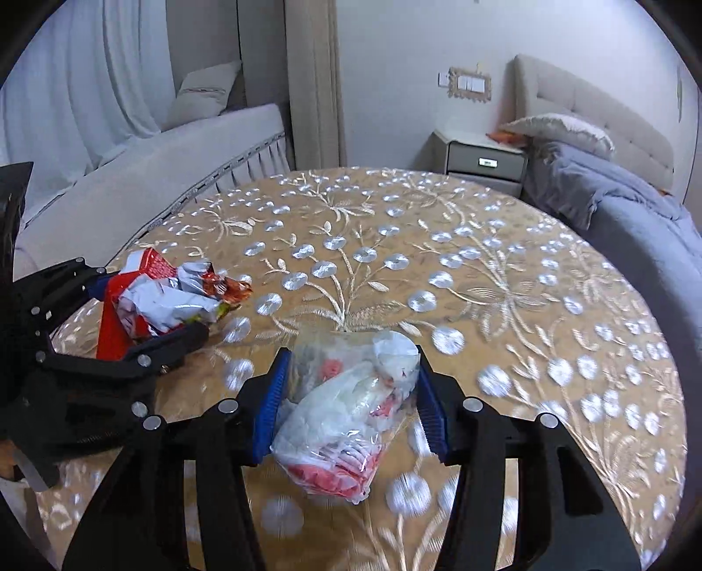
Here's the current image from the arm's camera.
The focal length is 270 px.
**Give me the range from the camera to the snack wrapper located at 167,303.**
11.9 centimeters or so.

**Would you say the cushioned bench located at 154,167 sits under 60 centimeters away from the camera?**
Yep.

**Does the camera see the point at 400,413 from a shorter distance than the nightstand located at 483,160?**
Yep.

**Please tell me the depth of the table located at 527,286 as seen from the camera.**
22.6 centimeters or so.

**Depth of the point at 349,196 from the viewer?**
37.3 centimeters, roughly.

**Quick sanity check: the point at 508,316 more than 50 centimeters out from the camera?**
Nope.

